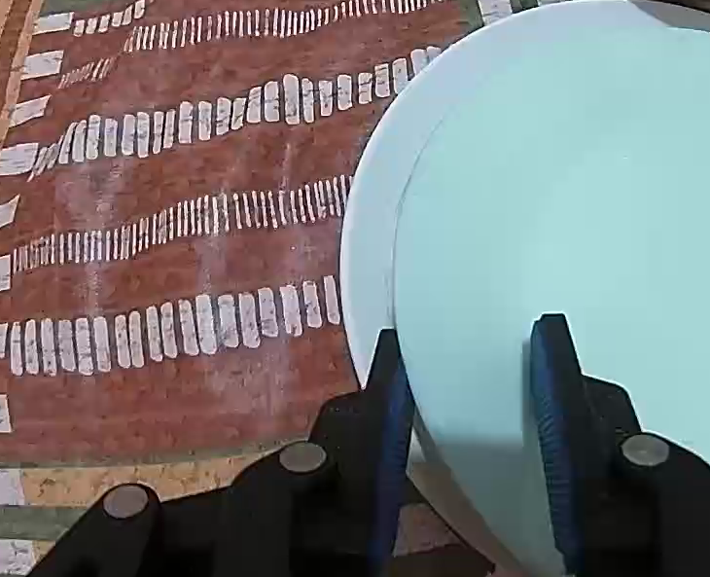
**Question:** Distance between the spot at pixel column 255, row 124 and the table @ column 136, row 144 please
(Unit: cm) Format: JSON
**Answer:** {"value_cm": 4}

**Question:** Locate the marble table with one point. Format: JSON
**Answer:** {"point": null}

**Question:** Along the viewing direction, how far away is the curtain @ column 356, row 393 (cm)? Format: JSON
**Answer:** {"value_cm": null}

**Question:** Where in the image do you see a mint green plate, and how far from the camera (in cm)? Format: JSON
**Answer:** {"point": [700, 261], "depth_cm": 14}

